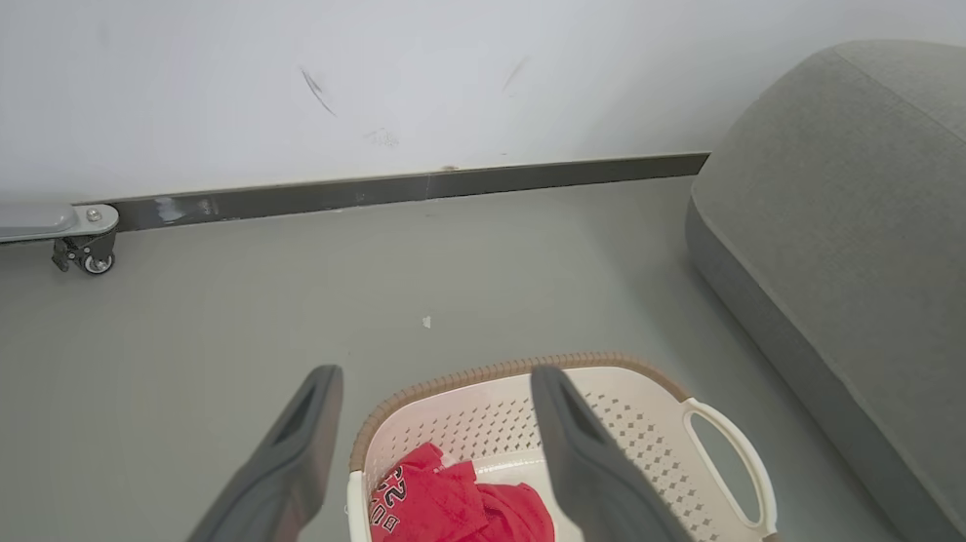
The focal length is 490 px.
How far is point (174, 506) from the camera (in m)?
0.425
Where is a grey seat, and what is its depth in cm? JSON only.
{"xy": [896, 267], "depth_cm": 42.2}
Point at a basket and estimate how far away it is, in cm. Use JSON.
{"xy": [651, 444], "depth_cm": 42.4}
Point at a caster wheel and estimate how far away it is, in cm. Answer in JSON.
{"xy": [88, 253], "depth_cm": 54.3}
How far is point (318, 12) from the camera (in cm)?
49.8
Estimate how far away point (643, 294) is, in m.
0.687
